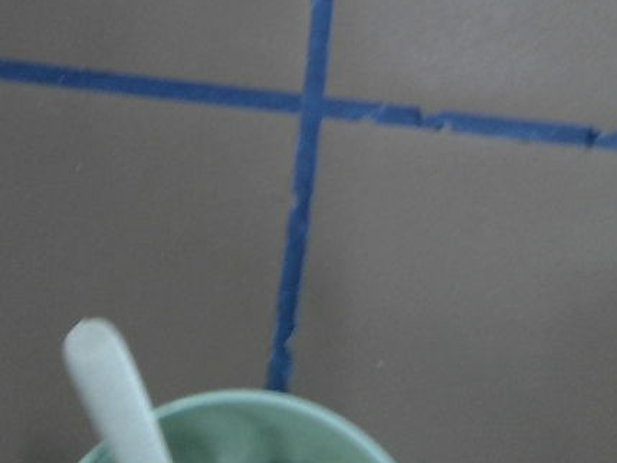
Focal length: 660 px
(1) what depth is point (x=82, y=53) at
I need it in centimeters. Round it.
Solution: About 30 centimeters.
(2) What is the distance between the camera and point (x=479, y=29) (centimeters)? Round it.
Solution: About 31 centimeters.
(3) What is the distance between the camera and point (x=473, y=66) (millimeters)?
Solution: About 309 millimeters.
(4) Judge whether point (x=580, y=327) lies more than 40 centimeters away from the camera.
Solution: No.
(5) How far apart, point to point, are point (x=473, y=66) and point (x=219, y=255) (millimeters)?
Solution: About 146 millimeters.
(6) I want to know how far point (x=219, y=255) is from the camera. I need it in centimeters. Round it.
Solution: About 29 centimeters.
